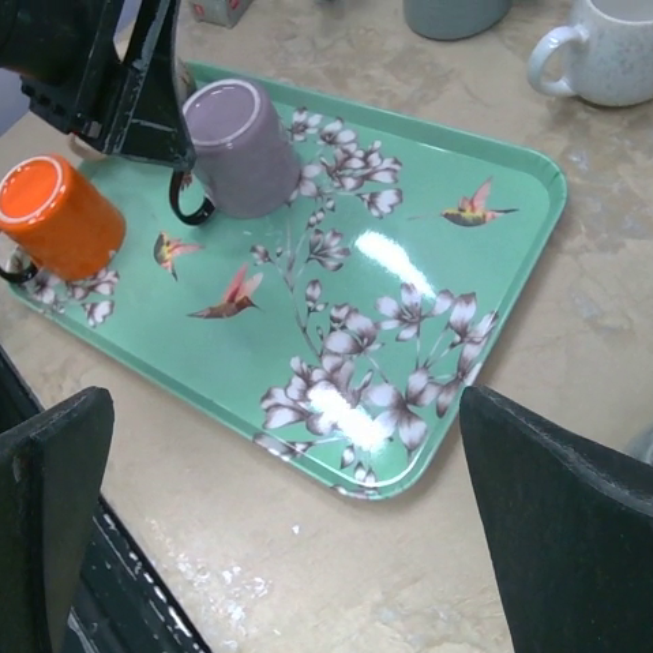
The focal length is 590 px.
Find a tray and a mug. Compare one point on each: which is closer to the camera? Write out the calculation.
Tray: at (371, 280), depth ≈ 47.5 cm
Mug: at (627, 40), depth ≈ 41.6 cm
Depths: 41.6 < 47.5
Closer: mug
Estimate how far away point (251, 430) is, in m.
0.446
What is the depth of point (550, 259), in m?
0.447
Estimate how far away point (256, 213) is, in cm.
52.9
